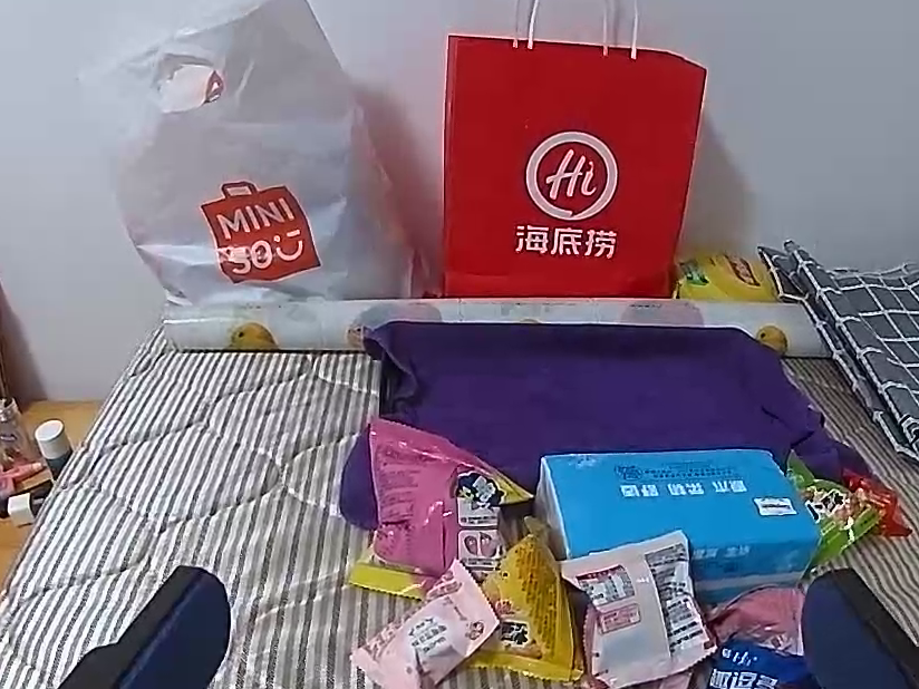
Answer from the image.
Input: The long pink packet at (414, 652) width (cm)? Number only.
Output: 3.6
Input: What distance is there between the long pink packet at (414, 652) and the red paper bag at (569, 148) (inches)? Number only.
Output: 17.8
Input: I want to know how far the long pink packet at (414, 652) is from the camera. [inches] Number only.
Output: 12.3
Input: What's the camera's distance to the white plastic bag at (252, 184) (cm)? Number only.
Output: 52.7
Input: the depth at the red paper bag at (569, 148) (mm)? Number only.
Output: 594
